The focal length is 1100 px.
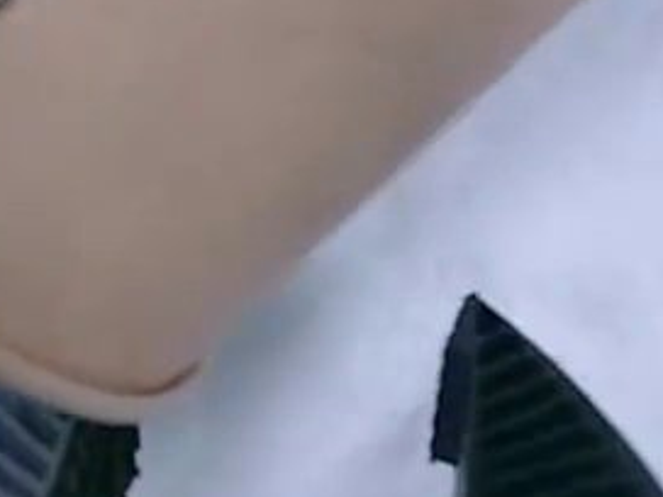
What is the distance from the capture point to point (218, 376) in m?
0.164

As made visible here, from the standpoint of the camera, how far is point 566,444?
10.8 centimetres

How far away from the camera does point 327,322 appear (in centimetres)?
15.9

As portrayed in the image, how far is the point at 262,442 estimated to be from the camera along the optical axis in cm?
16.7

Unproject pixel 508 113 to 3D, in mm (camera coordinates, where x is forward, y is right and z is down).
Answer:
(144, 23, -17)

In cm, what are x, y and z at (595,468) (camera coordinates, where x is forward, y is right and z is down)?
(10.4, 2.3, 1.9)

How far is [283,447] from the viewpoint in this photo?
0.548 ft

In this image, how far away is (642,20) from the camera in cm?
13.8

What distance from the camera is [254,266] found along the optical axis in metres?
0.099

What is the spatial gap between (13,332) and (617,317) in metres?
0.090

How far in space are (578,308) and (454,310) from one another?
0.016 m

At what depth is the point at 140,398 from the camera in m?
0.100

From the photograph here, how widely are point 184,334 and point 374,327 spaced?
0.062 meters

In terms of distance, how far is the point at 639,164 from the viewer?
0.477ft

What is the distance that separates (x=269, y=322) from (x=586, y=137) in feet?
0.166

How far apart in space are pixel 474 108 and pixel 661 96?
0.89 inches

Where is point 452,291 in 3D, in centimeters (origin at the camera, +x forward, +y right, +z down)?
(15.5, 1.6, 0.6)
